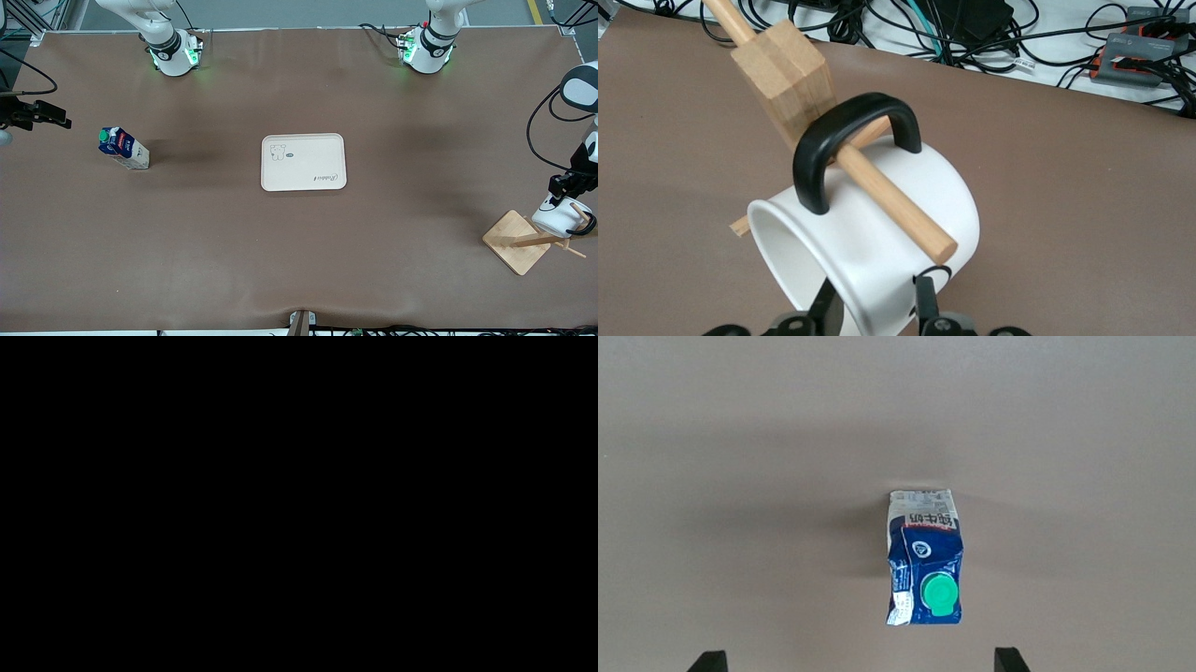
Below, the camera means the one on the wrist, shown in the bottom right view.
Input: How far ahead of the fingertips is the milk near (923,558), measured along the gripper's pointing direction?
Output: 0.226 metres
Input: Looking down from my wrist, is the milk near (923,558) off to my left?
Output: No
